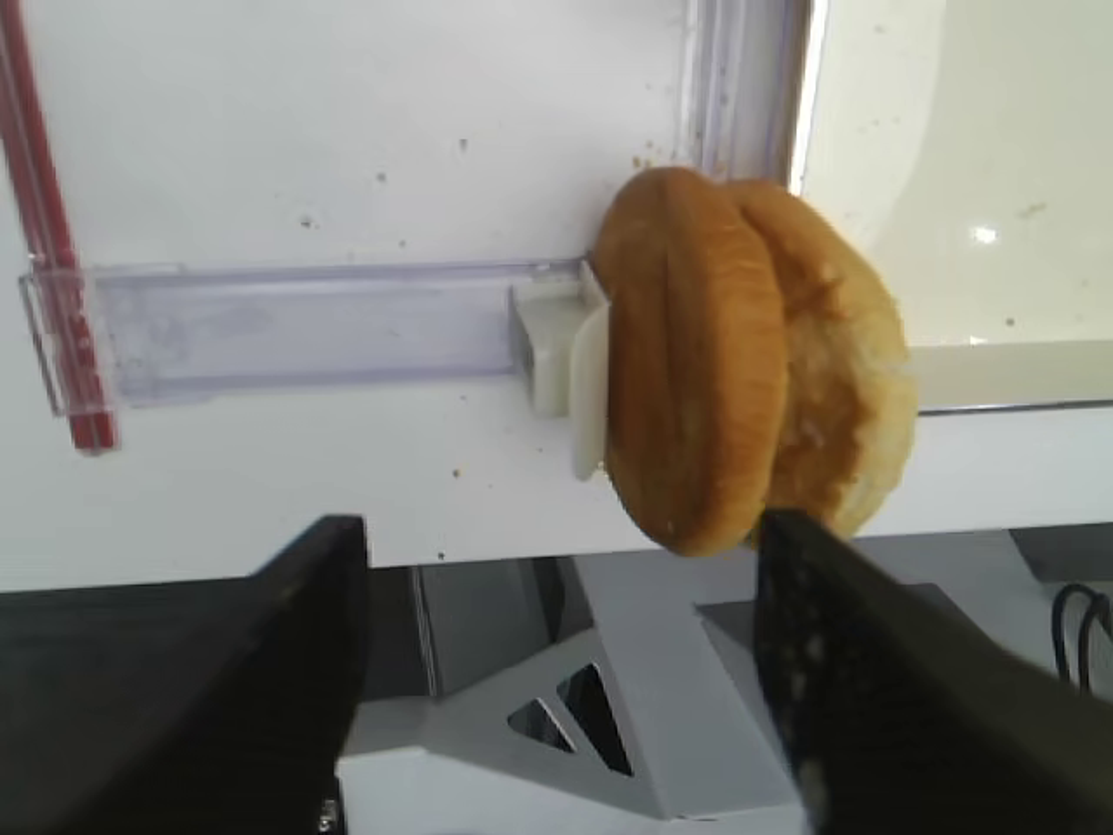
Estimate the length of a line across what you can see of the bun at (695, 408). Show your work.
Physical size: about 8.0 cm
Edge pixels: (681, 169), (705, 553)
Size in the image = sqrt((705 - 681)^2 + (553 - 169)^2) = 385 px
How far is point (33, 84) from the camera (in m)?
0.200
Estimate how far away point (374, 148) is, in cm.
21.6
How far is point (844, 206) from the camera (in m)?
0.236
